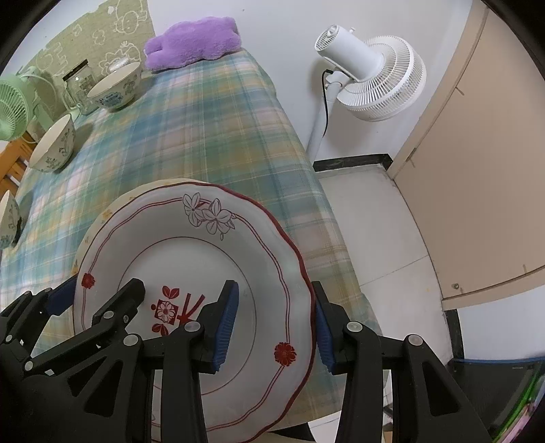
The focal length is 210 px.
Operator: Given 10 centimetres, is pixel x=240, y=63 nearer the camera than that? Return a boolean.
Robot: false
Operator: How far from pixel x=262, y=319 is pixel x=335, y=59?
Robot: About 53.0 centimetres, straight-line.
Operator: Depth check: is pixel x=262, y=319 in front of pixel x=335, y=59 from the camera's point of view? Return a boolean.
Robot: true
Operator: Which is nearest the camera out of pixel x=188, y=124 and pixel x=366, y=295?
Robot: Pixel x=188, y=124 is the nearer one.
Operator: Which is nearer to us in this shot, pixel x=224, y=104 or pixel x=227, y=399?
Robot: Pixel x=227, y=399, by the look of it.
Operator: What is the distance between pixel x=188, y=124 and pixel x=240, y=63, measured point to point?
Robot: Estimated: 21.8 centimetres.
